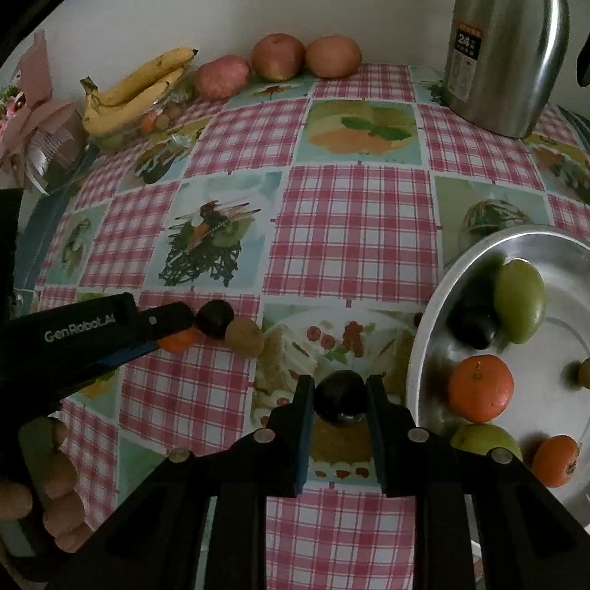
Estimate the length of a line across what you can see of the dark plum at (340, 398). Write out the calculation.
True size ≈ 2.4 cm
Endpoints: (340, 370), (340, 424)
Apparent size = 424 - 370 = 54 px
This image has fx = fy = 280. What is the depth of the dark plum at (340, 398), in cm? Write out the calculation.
Distance from the camera = focal length · true size / apparent size = 280 · 2.4 / 54 = 12.4 cm
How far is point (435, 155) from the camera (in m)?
0.214
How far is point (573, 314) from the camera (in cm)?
16.2
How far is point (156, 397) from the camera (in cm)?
17.5
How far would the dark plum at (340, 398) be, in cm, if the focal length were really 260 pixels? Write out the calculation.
Distance from the camera = focal length · true size / apparent size = 260 · 2.4 / 54 = 11.6 cm
